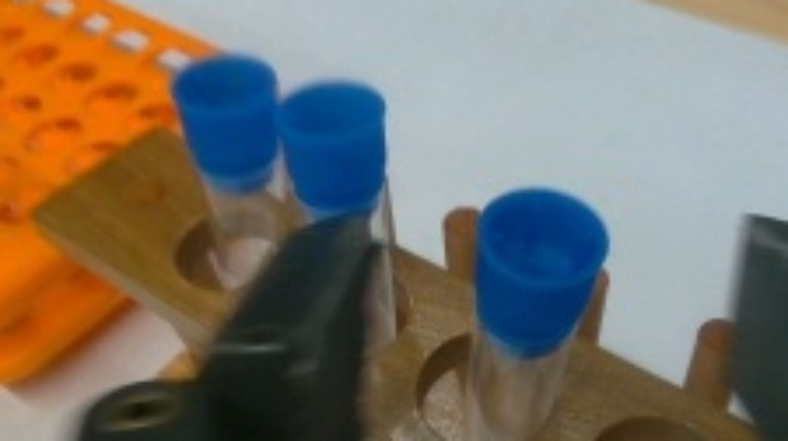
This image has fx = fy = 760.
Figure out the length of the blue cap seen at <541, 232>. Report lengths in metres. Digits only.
0.021

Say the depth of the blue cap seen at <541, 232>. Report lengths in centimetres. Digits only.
9.7

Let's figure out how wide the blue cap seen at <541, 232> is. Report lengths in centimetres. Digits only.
1.4

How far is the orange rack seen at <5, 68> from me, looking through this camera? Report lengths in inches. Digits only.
10.4

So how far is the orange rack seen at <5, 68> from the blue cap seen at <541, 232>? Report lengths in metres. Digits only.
0.246

